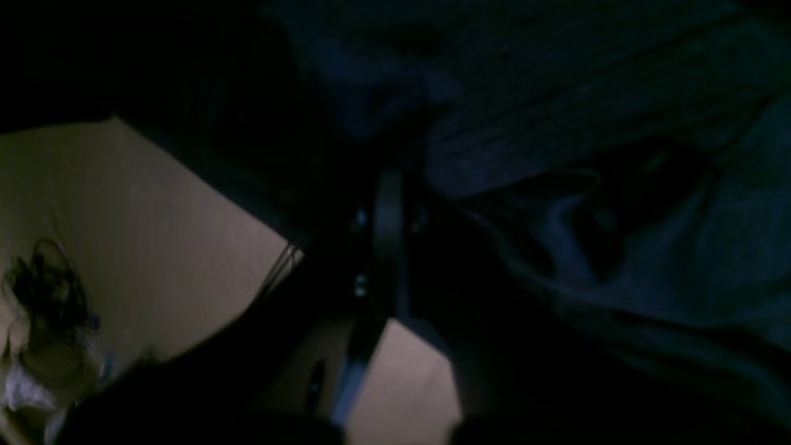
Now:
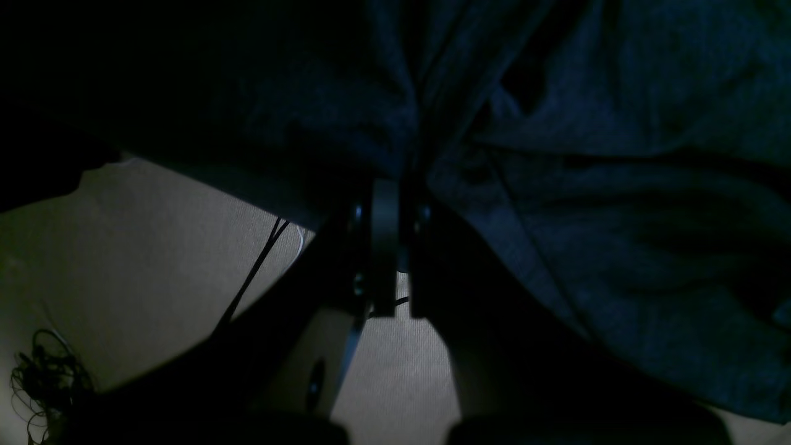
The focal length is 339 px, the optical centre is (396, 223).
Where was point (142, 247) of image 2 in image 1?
[157, 185]
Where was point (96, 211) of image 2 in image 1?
[120, 141]
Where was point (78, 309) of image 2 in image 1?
[83, 229]
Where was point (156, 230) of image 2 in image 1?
[173, 172]
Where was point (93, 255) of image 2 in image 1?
[108, 182]
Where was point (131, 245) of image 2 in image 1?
[146, 181]
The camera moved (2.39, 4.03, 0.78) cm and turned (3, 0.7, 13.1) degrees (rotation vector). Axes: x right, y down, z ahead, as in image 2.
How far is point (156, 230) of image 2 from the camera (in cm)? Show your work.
Same point in image 1: (173, 172)
Lens distortion: small
With the camera's turn undone = (173, 172) rotated by (-3, -0.7, -13.1) degrees = (164, 242)
Disparity in y = 242 − 230 = 12 px
Pixels from centre = 242 − 223 = 19 px
Depth = (focal length × move down − pixels from centre × move ahead) / disparity = (339 × 4.03 − 19 × 0.78) / 12 = (1366.17 − 14.82) / 12 = 1351.35 / 12 = 112.6 cm
